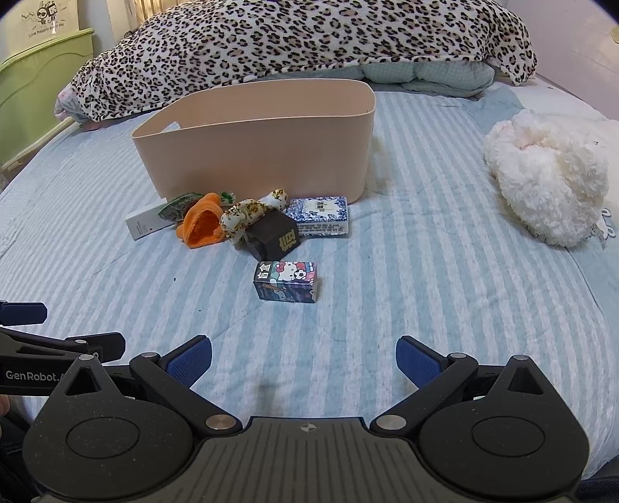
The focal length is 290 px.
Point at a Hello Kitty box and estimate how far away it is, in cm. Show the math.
Position in the image: (286, 280)
Opposite edges: (253, 280), (315, 283)
Size in the image = sqrt((315 - 253)^2 + (283 - 280)^2) = 62 px
True size ≈ 5.0 cm
Depth = focal length * true size / size in the image = 290 * 5.0 / 62 = 23.4 cm
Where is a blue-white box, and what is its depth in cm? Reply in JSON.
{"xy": [320, 216], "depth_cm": 27.6}
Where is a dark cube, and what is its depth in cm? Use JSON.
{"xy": [277, 236], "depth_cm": 25.9}
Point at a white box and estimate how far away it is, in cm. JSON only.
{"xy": [141, 226], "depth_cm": 31.0}
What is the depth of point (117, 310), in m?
0.249
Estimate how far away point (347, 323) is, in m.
0.227
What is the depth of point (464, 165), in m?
0.371
